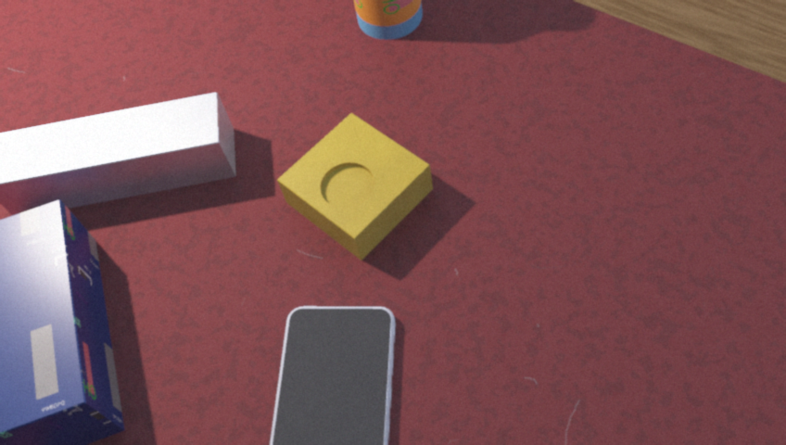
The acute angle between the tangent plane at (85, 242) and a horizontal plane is 90°.
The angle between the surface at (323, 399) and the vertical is 90°.
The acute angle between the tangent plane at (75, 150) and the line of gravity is 90°.
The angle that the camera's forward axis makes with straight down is 32°.
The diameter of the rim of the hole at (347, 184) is 0.04m.
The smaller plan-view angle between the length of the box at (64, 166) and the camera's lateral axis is 9°.
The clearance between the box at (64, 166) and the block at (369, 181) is 0.05m.
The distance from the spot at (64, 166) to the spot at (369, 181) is 0.22m.
